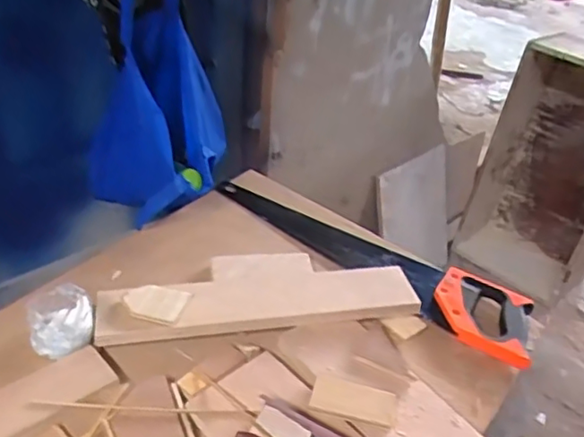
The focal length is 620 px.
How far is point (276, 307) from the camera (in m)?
0.769
